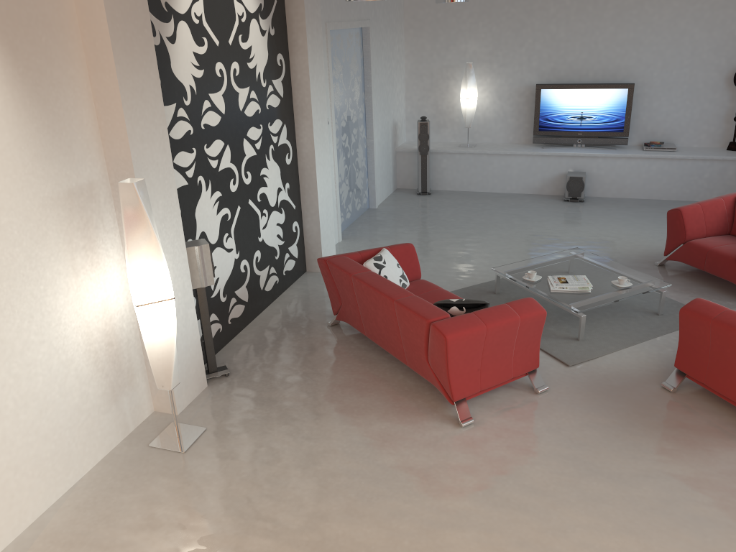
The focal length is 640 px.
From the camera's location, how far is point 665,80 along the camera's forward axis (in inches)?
358

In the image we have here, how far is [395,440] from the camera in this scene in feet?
13.8

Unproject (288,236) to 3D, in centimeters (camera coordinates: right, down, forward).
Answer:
(-82, -41, 657)

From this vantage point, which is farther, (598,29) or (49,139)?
(598,29)

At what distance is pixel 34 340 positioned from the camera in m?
3.54

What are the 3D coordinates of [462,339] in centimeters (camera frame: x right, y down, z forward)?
(61, 41, 414)

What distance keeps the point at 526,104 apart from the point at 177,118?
260 inches

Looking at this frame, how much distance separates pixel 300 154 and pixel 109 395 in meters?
3.32

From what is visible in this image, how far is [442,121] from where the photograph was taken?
1030 centimetres

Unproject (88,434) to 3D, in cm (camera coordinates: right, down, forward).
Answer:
(-176, 100, 401)

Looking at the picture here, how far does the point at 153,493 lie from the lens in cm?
382

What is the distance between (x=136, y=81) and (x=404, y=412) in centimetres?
278

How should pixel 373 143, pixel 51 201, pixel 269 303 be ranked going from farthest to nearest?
pixel 373 143, pixel 269 303, pixel 51 201

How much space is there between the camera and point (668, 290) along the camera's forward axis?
20.4 feet

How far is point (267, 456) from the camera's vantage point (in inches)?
161

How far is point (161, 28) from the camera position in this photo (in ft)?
14.3

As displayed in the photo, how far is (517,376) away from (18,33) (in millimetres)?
3740

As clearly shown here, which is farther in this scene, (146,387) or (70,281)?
(146,387)

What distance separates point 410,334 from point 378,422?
645 mm

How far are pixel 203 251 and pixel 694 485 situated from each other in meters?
3.52

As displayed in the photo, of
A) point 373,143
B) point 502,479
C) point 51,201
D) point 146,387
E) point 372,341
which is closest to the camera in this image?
point 51,201

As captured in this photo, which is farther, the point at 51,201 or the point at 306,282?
the point at 306,282

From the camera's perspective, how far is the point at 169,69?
4.48m
